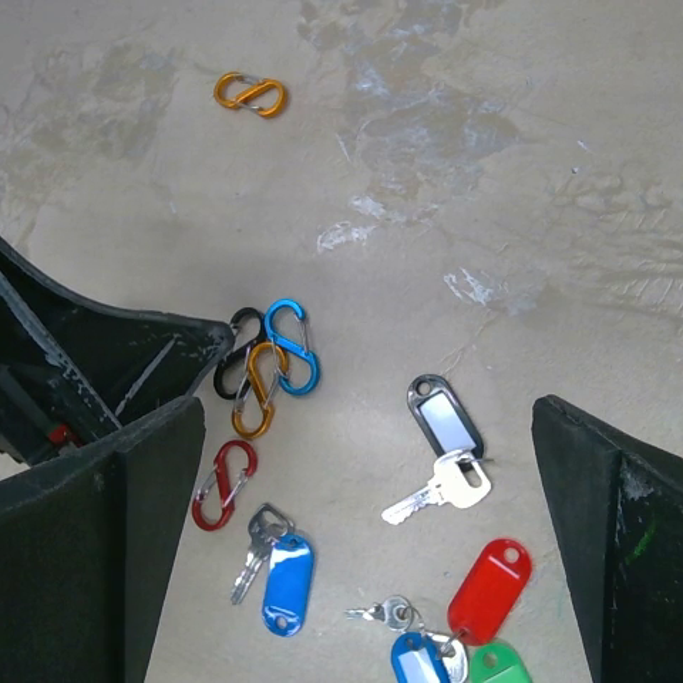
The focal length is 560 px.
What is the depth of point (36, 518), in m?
0.076
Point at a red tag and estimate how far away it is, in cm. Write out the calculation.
Location: (493, 586)
Opposite edges: (461, 639), (519, 543)
Apparent size = √((519 − 461)² + (639 − 543)²) = 112 px
True size ≈ 4.9 cm
Distance from the camera = focal length × true size ÷ apparent size = 560 × 4.9 ÷ 112 = 24.5 cm
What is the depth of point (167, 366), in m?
0.239
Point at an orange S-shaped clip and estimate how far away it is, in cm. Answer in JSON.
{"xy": [262, 86], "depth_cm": 32.8}
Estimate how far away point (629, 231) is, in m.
0.246
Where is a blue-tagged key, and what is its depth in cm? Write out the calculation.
Location: (283, 611)
Opposite edges: (280, 634), (296, 535)
Apparent size = √((296 − 280)² + (634 − 535)²) = 100 px
True size ≈ 4.8 cm
Distance from the camera = focal length × true size ÷ apparent size = 560 × 4.8 ÷ 100 = 26.9 cm
